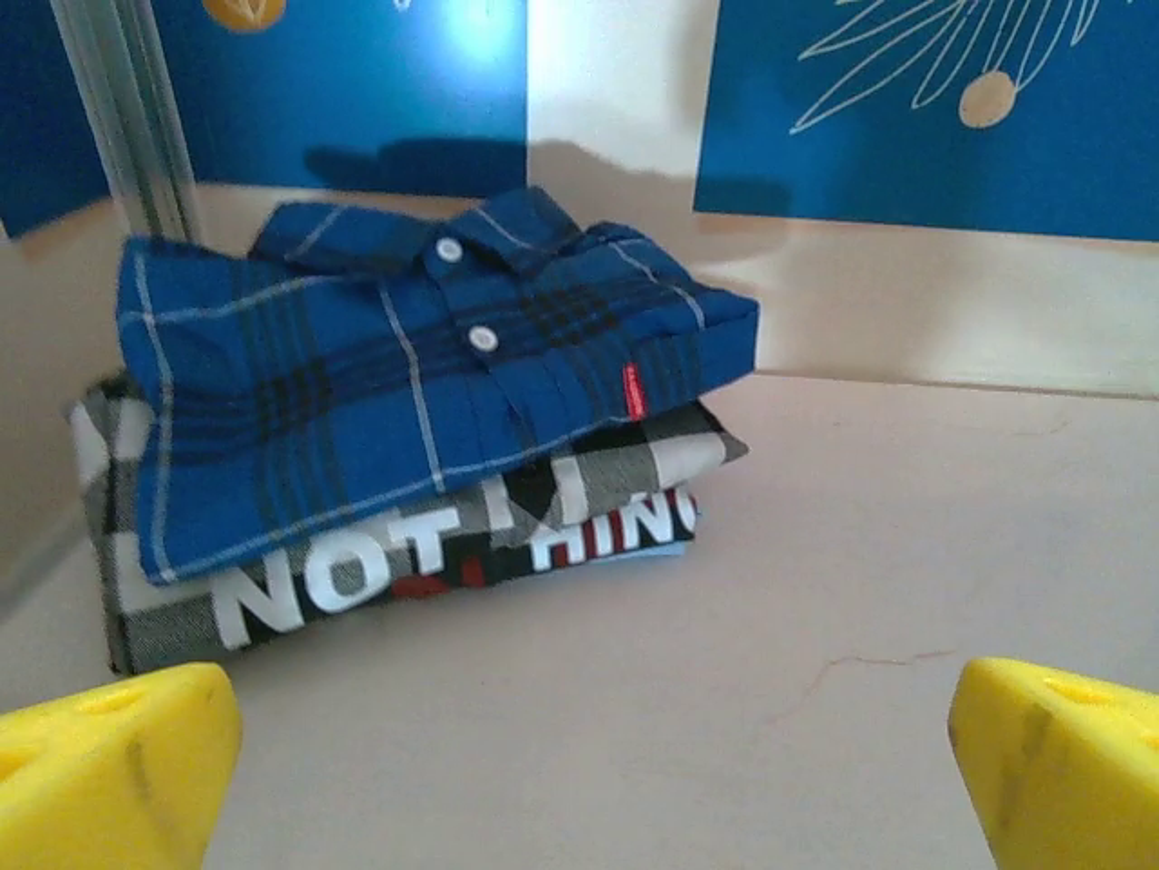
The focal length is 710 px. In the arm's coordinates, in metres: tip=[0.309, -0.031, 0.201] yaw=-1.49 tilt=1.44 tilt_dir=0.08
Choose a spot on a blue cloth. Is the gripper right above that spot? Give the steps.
Blue cloth: at (319, 388)
Spot straight below the gripper: below the image
Gap right in the image ≈ -0.114 m
Gap up in the image ≈ 0.211 m
Image right, in the arm's axes = (cos(yaw), sin(yaw)) = (cos(-1.49), sin(-1.49)) = (0.081, -0.997)
Image up, in the arm's axes = (-sin(yaw), cos(yaw)) = (0.997, 0.081)
Move = gap right * image right + gap up * image up = -0.114 * (0.081, -0.997) + 0.211 * (0.997, 0.081) = (0.201, 0.131) m
Goal = tip + move = (0.309, -0.031) + (0.201, 0.131) = (0.510, 0.100) m
Distance to move = sqrt(0.201^2 + 0.131^2) = 0.240 m
Lined up (within 0.02 m)? 0.240 >= 0.02, so no
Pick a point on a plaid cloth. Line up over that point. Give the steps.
Plaid cloth: at (364, 562)
Spot straight below the gripper: below the image
Gap right in the image ≈ -0.087 m
Gap up in the image ≈ 0.161 m
Image right, in the arm's axes = (cos(yaw), sin(yaw)) = (cos(-1.49), sin(-1.49)) = (0.081, -0.997)
Image up, in the arm's axes = (-sin(yaw), cos(yaw)) = (0.997, 0.081)
Move = gap right * image right + gap up * image up = -0.087 * (0.081, -0.997) + 0.161 * (0.997, 0.081) = (0.153, 0.100) m
Goal = tip + move = (0.309, -0.031) + (0.153, 0.100) = (0.462, 0.069) m
Distance to move = sqrt(0.153^2 + 0.100^2) = 0.183 m
Lined up already (within 0.02 m)? 0.183 >= 0.02, so no
